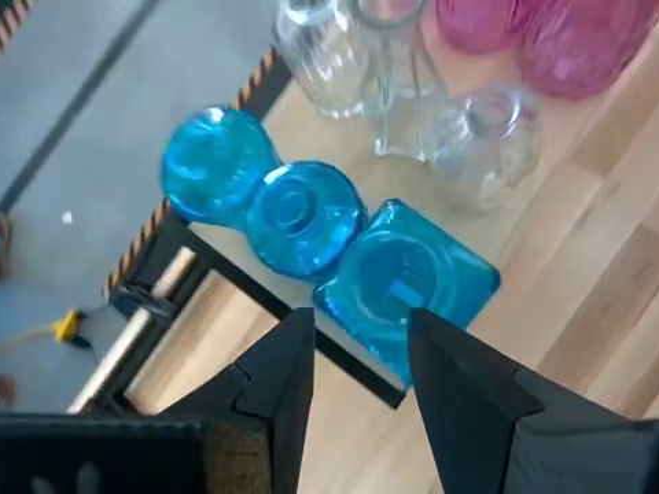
**Which one is closer up, the surface at (56, 295) or the surface at (298, 224)?**
The surface at (298, 224)

**As seen in the photo, which lies farther from the camera: the surface at (467, 426) or the surface at (136, 139)?**
The surface at (136, 139)

**Which sits further from the lens, the surface at (287, 437) or the surface at (142, 150)?**
The surface at (142, 150)

**What's the camera depth reading for the surface at (639, 102)?**
Roughly 0.419 m

